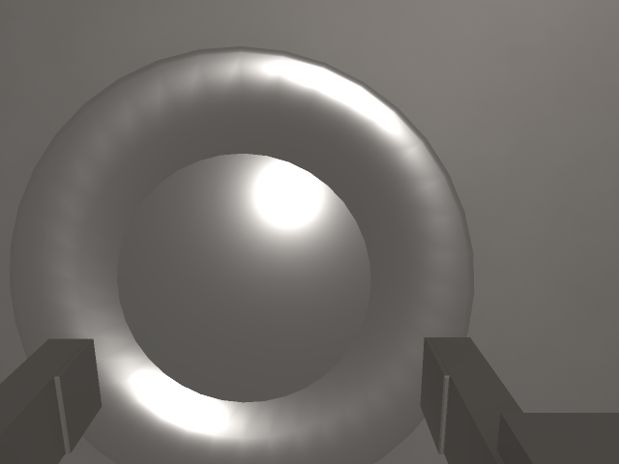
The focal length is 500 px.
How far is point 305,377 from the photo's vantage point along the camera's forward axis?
28.2cm

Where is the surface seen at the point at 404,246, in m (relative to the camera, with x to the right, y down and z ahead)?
(0.051, 0.008, 0.266)

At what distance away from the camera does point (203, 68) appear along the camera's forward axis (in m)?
0.25

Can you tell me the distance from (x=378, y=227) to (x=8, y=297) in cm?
21.2

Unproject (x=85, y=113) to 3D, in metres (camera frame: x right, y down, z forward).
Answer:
(-0.113, -0.060, 0.248)

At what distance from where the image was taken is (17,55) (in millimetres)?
261

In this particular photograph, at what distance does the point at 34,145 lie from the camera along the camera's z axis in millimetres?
267

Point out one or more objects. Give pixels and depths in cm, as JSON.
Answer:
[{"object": "plate", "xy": [244, 261], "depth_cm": 27.3}]

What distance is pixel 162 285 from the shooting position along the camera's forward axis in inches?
10.78

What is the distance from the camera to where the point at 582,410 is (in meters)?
0.29

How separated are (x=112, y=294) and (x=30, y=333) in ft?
0.15

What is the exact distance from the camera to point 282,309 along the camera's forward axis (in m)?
0.28

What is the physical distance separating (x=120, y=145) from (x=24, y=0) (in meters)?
0.09

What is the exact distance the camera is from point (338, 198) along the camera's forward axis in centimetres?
26.9

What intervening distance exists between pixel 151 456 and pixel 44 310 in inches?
3.93
